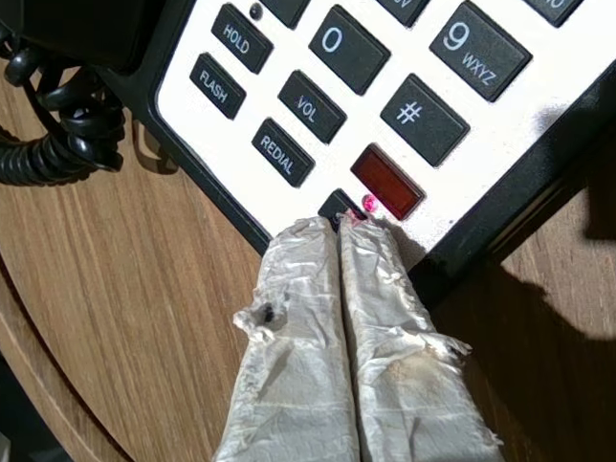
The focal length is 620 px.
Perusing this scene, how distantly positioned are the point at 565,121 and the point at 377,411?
0.055m

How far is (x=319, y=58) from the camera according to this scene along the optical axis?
0.393ft

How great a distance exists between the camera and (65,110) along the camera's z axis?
0.159 metres

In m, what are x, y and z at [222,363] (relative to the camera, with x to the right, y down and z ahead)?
(-0.027, 0.042, 0.191)

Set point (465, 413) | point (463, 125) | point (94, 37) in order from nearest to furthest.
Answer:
point (465, 413)
point (463, 125)
point (94, 37)

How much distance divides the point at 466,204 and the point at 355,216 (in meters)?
0.022

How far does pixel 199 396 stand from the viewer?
0.648 ft

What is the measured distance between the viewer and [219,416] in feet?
0.637

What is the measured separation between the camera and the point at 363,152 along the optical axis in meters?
0.119

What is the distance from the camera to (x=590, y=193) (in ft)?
0.441

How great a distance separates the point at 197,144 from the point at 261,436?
86mm

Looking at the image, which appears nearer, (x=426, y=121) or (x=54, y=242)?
(x=426, y=121)

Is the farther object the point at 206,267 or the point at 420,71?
the point at 206,267

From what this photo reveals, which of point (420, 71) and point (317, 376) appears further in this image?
point (420, 71)

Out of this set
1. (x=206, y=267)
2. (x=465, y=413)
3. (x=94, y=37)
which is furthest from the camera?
(x=206, y=267)

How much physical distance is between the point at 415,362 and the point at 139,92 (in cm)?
10.0

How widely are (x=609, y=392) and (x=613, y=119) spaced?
72mm

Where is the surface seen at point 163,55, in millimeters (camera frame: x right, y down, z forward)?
(-33, -40, 142)

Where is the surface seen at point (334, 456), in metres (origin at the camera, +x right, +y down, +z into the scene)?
(0.003, 0.027, 0.073)

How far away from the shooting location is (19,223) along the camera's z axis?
0.231 metres

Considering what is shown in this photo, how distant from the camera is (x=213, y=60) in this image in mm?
135

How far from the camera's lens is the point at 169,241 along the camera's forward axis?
194 millimetres

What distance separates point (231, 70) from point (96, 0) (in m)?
0.032
